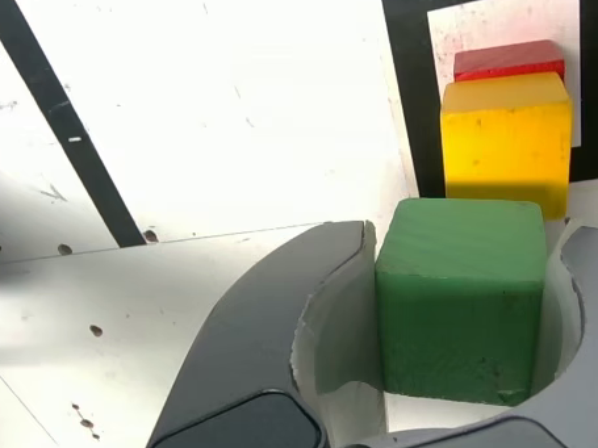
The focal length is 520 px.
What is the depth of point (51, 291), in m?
0.347
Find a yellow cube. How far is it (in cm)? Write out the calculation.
Location: (506, 126)
Edge pixels: (442, 138), (569, 146)
Size in the image = √((569 - 442)² + (146 - 138)²) = 127 px
Physical size ≈ 3.9 cm
Distance from the camera = focal length × physical size / size in the image = 520 × 3.9 / 127 = 16.0 cm
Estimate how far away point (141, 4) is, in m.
0.233
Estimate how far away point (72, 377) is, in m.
0.397
